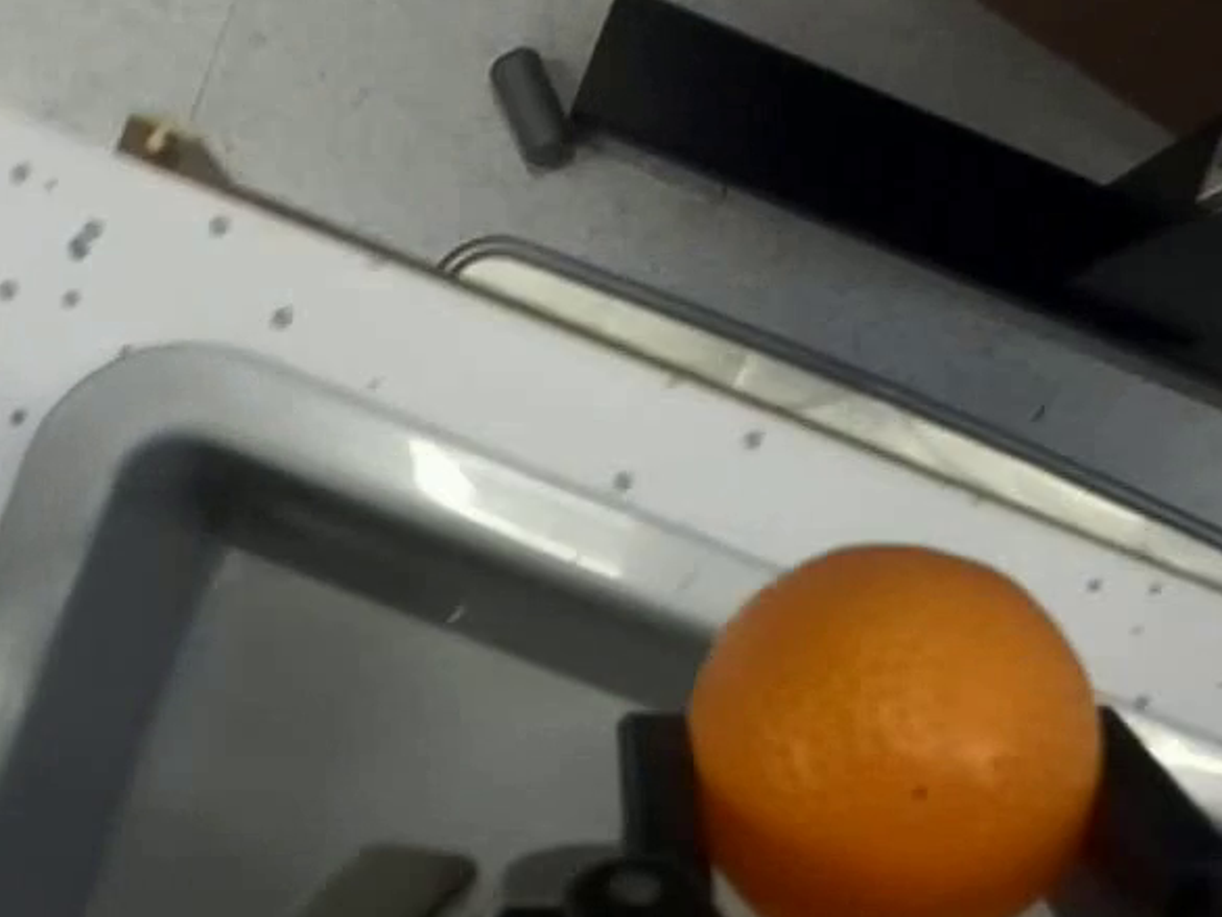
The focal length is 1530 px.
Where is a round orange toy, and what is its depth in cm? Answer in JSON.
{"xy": [890, 694], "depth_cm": 14.8}
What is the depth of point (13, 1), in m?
0.780
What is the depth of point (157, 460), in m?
0.257
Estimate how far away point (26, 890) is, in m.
0.281
